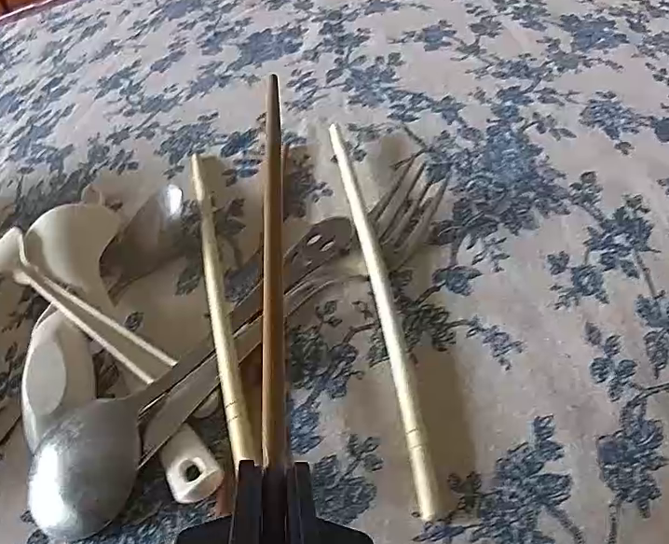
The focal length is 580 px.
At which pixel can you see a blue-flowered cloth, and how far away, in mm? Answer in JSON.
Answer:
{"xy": [648, 269], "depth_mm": 204}

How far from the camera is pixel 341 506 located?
15.8 centimetres

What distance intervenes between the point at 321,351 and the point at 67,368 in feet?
0.299

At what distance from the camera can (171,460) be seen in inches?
6.69

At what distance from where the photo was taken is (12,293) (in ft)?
0.798

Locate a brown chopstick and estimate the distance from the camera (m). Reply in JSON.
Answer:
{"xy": [273, 269], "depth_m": 0.161}

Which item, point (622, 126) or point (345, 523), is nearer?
point (345, 523)

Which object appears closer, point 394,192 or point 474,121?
point 394,192

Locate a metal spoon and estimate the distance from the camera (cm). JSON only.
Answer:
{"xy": [81, 471], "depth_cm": 15.8}

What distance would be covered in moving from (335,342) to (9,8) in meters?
1.476

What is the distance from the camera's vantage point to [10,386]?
0.668ft

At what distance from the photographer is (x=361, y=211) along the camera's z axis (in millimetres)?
236

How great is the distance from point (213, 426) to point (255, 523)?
94mm

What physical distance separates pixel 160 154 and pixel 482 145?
0.558 feet

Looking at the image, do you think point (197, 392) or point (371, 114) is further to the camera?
point (371, 114)

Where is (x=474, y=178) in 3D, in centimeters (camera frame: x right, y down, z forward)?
(6.3, -4.3, 25.2)

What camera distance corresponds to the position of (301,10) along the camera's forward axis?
0.429m

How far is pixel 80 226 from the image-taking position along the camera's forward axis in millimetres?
222

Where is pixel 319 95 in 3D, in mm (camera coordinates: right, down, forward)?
(-7, -102, 321)

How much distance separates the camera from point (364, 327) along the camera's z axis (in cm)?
20.2
